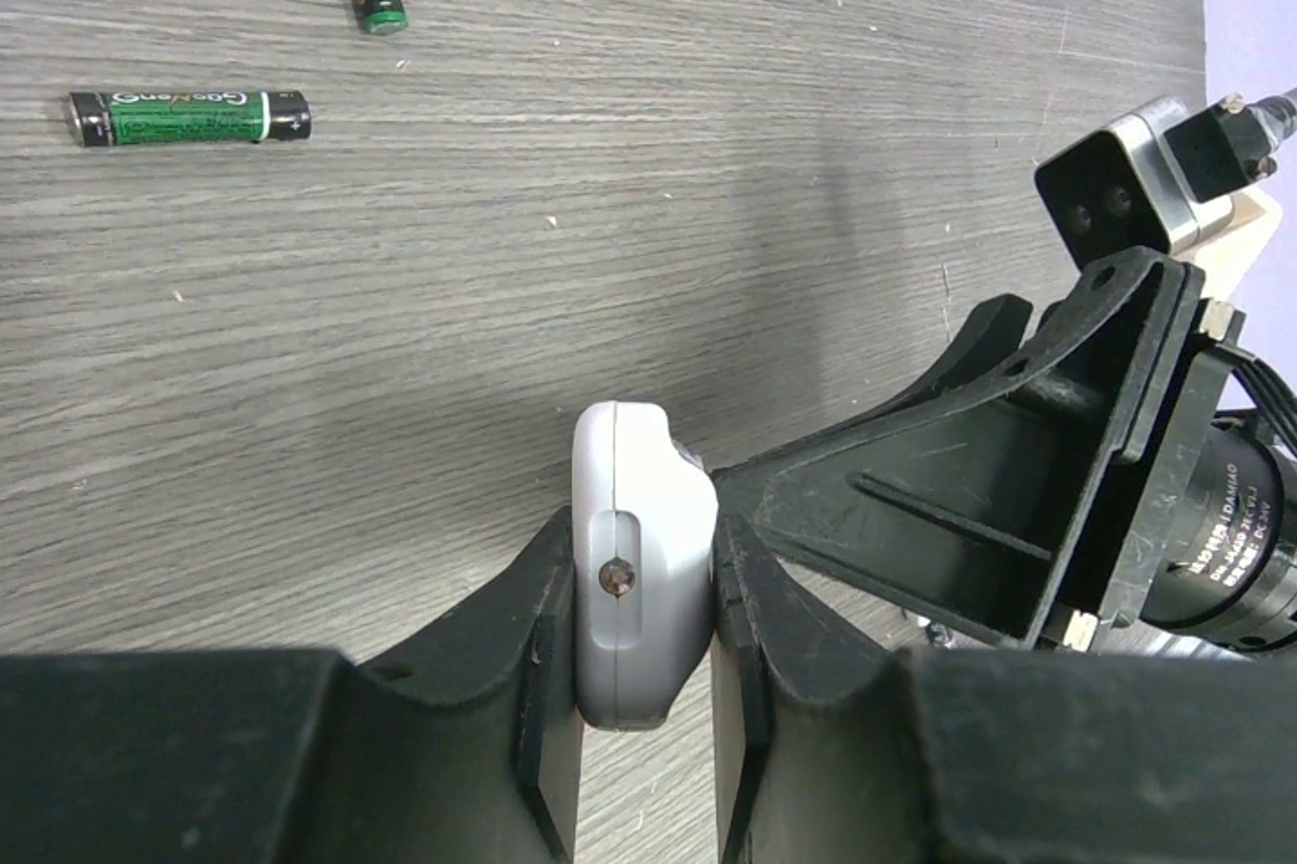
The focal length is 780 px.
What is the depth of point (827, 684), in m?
0.070
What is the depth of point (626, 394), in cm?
23.8
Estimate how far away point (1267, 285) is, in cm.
58.0
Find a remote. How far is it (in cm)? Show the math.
Pixel: (635, 487)
Edges: (644, 403), (644, 729)
Size in the image = 729 - 403 = 326 px
Actual size ≈ 4.7 cm
Distance = focal length × actual size / size in the image = 780 × 4.7 / 326 = 11.2 cm
